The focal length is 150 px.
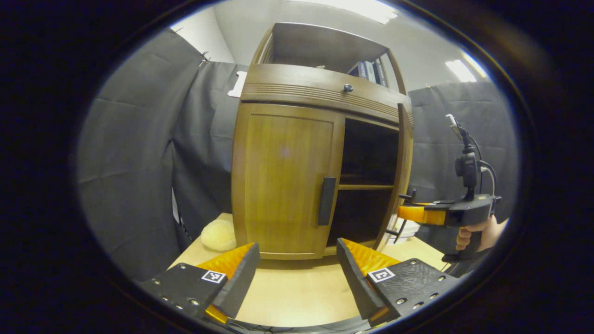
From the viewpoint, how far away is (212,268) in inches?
2.74

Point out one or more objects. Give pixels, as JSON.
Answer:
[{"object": "shoe cabinet", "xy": [319, 92]}]

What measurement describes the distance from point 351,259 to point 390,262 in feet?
0.103

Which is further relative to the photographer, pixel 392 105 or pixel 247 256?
pixel 392 105

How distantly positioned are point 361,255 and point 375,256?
0.48 inches

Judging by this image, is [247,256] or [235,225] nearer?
[247,256]

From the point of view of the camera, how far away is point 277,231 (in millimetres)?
249

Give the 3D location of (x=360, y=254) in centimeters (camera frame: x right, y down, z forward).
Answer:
(5.2, 7.8, 9.3)

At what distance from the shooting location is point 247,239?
0.244 m

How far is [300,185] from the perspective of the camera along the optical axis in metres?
0.237

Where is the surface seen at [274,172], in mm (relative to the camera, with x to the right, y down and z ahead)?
(-33, 6, 228)

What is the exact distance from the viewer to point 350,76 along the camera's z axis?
0.718 ft

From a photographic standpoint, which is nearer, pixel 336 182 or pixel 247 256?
pixel 247 256

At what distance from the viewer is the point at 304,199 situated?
243 mm

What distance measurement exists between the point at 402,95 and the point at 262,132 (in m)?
0.326

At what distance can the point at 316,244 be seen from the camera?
0.268 meters

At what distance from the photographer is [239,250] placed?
10.7cm

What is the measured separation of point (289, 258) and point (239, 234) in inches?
4.90
